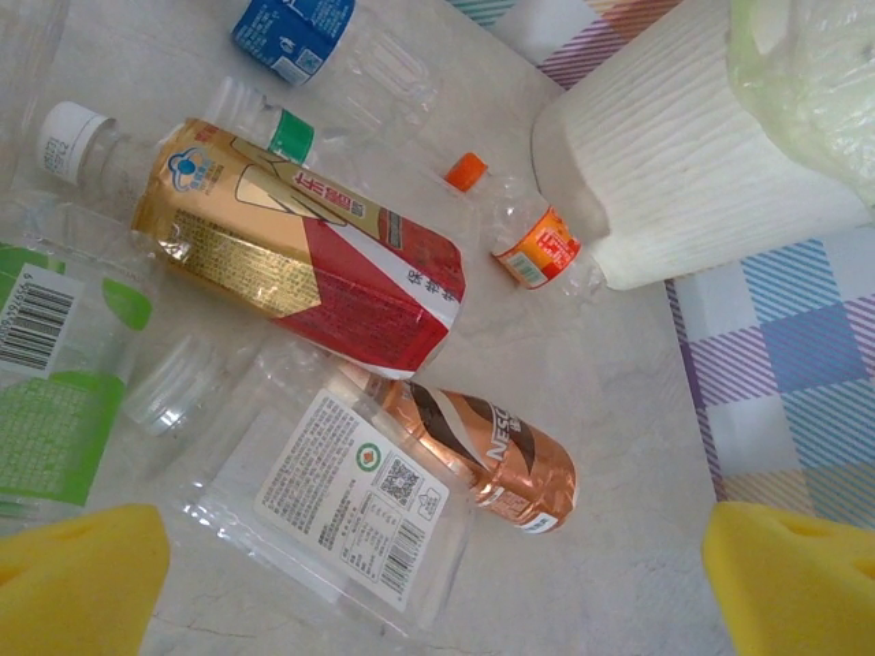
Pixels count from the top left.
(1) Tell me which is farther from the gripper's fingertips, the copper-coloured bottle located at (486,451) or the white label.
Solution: The copper-coloured bottle
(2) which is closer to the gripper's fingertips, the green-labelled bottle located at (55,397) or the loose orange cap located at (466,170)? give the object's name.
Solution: The green-labelled bottle
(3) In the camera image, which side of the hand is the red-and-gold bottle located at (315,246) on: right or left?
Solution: Left
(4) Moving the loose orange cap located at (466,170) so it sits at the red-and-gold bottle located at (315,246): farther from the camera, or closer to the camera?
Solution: Closer
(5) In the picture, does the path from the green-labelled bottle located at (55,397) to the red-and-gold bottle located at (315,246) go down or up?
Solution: Up
